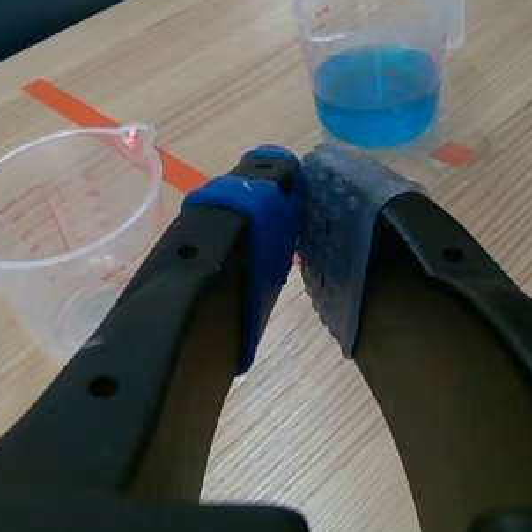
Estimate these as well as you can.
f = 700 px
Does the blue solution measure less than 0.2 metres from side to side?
yes

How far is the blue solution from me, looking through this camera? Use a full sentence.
In this image, the depth of the blue solution is roughly 0.396 metres.

